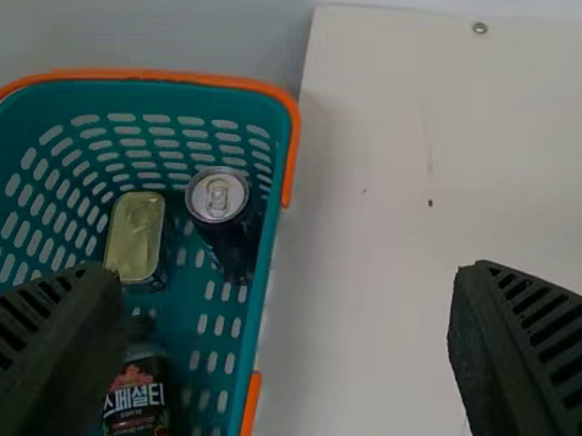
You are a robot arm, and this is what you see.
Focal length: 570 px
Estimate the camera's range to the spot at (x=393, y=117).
It's about 20.5in away.

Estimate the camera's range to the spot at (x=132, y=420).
It's about 19.2in away.

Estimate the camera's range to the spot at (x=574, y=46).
It's about 21.1in away.

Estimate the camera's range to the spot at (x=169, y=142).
It's about 22.7in away.

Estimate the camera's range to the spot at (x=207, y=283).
It's about 24.1in away.

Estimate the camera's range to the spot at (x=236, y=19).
It's about 24.5in away.

